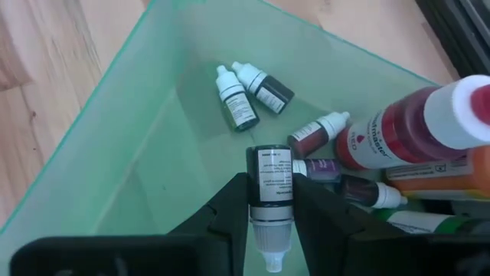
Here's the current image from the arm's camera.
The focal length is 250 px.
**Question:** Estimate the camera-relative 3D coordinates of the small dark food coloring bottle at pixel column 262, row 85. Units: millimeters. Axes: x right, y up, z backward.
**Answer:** (12, 36, -169)

